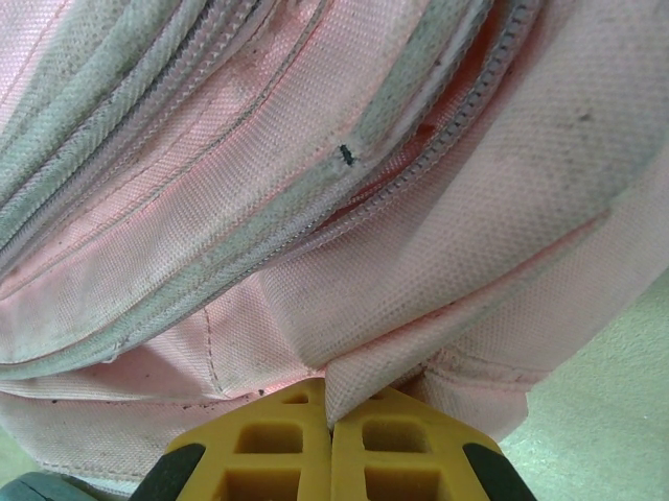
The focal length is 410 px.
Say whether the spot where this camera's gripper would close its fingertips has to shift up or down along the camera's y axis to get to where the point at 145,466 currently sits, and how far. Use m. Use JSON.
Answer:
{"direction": "down", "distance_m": 0.031}

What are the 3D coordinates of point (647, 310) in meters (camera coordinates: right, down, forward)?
(0.086, 0.017, 0.112)

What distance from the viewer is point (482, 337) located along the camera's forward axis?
8.1 centimetres

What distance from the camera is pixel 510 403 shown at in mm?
91

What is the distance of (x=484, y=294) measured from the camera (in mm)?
66

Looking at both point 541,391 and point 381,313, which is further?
point 541,391

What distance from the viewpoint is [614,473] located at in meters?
0.120

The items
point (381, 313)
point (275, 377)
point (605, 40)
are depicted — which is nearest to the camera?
point (605, 40)

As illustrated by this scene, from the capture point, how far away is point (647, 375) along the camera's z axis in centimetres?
11.4

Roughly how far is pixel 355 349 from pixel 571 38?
5.9cm

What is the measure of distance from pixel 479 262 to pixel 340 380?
33mm

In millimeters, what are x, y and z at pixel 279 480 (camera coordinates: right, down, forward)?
(-8, 34, 60)

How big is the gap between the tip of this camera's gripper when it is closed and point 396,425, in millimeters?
24

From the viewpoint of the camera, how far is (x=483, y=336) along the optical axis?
0.081m

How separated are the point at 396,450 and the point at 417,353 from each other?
0.019 m

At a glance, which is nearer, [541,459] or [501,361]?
[501,361]

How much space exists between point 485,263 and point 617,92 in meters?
0.027

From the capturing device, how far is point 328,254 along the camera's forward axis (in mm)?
84

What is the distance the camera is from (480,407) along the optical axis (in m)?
0.088

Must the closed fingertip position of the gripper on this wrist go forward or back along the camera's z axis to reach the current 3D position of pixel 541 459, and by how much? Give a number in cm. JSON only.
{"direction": "forward", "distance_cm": 3.5}

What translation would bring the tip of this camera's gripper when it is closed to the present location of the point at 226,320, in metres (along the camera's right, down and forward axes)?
(-0.031, -0.016, 0.016)

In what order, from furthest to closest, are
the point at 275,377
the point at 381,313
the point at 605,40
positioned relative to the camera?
the point at 275,377 → the point at 381,313 → the point at 605,40

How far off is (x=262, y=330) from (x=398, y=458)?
0.051 meters

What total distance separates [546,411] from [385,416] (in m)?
0.081

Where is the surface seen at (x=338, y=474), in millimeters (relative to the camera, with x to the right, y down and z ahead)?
(0, 32, 57)

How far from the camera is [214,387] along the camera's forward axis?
11.4 cm
